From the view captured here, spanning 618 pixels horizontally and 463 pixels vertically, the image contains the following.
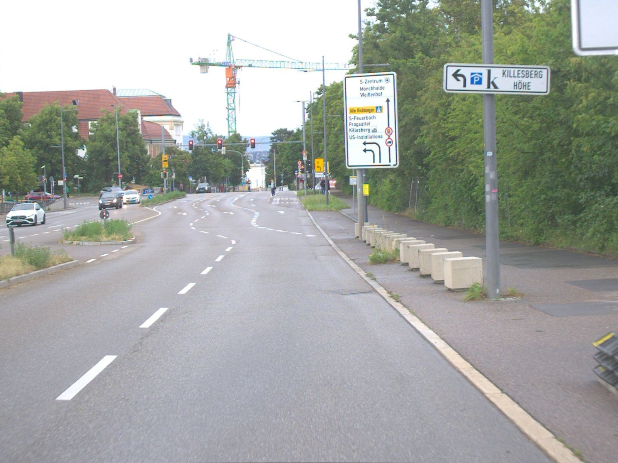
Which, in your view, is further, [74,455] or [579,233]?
[579,233]

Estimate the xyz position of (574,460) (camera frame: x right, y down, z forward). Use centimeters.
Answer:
(158, 136, 792)

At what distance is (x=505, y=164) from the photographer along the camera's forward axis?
35.2 metres

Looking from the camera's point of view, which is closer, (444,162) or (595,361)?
(595,361)

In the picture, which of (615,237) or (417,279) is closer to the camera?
(417,279)

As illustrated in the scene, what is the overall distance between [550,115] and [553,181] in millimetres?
2272

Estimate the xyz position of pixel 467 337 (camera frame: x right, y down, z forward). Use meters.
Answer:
(1.74, 1.15, 14.57)

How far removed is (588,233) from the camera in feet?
101

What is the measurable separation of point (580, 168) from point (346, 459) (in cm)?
2364

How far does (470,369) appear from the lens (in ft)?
39.7

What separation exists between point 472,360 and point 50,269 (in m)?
16.2

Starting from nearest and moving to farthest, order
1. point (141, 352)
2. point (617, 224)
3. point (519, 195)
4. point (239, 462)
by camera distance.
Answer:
point (239, 462) → point (141, 352) → point (617, 224) → point (519, 195)

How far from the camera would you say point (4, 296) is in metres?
21.4

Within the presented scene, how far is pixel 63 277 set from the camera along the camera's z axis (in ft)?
87.7

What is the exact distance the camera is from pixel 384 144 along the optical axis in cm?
4405

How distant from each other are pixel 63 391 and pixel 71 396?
16.1 inches

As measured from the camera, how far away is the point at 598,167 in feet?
93.9

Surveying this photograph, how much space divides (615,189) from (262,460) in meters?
21.8

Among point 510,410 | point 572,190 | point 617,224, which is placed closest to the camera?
point 510,410

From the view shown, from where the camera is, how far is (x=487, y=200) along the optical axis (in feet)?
146

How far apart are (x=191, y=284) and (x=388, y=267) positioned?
598 cm

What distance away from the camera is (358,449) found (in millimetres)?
8381

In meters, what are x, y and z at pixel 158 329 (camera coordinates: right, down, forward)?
(-1.82, 1.18, 15.95)
